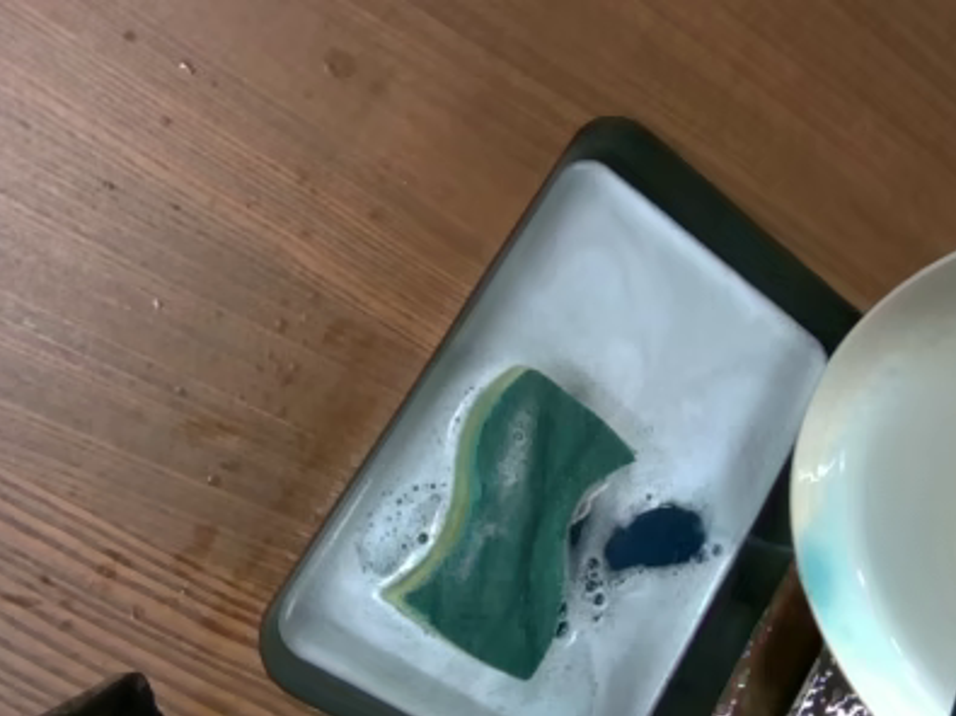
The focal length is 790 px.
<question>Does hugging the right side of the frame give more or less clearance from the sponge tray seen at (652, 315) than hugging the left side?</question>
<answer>Less</answer>
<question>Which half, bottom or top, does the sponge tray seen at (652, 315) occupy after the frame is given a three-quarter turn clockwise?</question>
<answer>Top</answer>
